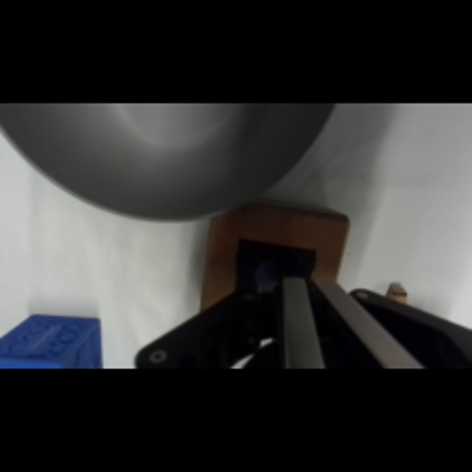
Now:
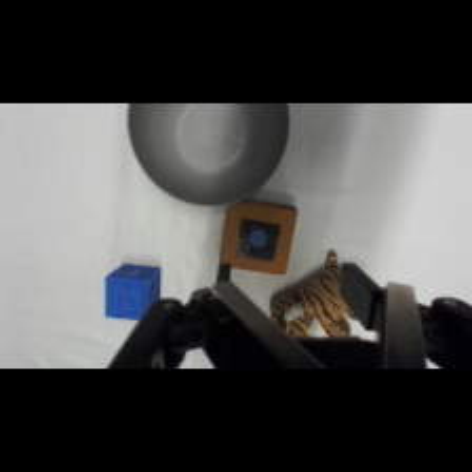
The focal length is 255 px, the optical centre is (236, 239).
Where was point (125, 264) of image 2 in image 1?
[35, 316]
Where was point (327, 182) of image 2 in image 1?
[395, 164]
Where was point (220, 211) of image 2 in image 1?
[200, 222]
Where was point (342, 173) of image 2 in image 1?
[423, 148]
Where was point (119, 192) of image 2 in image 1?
[8, 191]
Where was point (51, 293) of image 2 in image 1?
out of view
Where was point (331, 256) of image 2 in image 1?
[398, 295]
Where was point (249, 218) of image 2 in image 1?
[255, 238]
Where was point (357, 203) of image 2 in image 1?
[445, 201]
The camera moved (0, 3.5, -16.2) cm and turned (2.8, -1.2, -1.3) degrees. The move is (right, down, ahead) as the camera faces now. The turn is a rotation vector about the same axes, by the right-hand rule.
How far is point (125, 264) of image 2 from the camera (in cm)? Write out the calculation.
Same point in image 1: (35, 316)
Lens distortion: small
Without the rotation = (35, 316) rotated by (-2.8, 1.2, 1.3) degrees = (39, 324)
Disparity in x = 39 - 125 = -86 px
Pixels from centre = 39 - 236 = -197 px
Depth = (focal length * move right - pixels from centre * move ahead) / disparity = (255 * 0 - (-197) * (-16.2)) / (-86) = (0 - 3191.4) / (-86) = -3191.4 / (-86) = 37.1 cm
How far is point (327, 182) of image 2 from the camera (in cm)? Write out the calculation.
Same point in image 1: (395, 164)
Lens distortion: small
Without the rotation = (395, 164) rotated by (-2.8, 1.2, 1.3) degrees = (402, 180)
Disparity in x = 402 - 327 = 75 px
Pixels from centre = 402 - 236 = 166 px
Depth = (focal length * move right - pixels from centre * move ahead) / disparity = (255 * 0 - 166 * (-16.2)) / 75 = (0 - (-2689.2)) / 75 = 2689.2 / 75 = 35.9 cm
